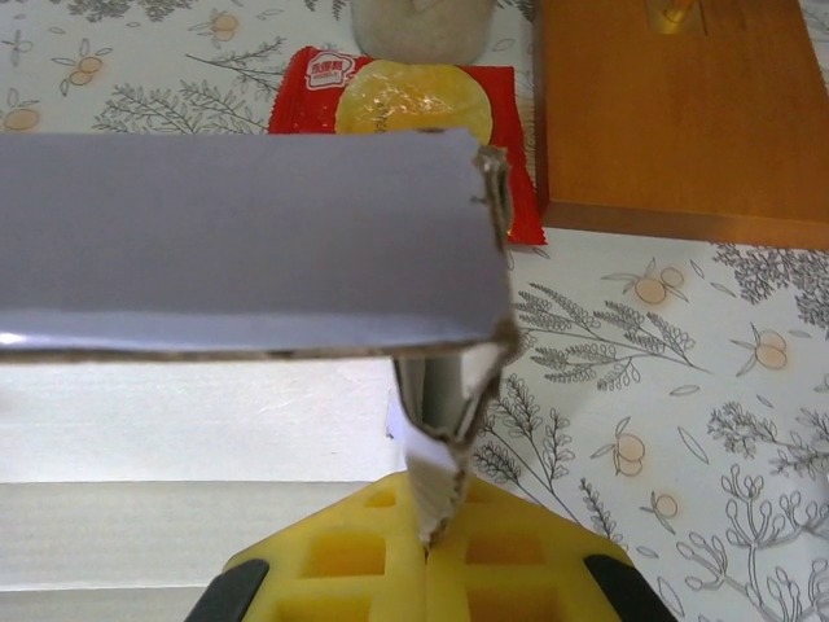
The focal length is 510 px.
Splitting the picture with one vertical line so the red snack packet at (x=332, y=93) and the wooden block at (x=689, y=135) land on different sides, which side gets the red snack packet at (x=332, y=93): right or left?
Answer: left
Pick the item nearer the photo's left edge: the wooden block at (x=689, y=135) or the red snack packet at (x=332, y=93)?
Answer: the red snack packet
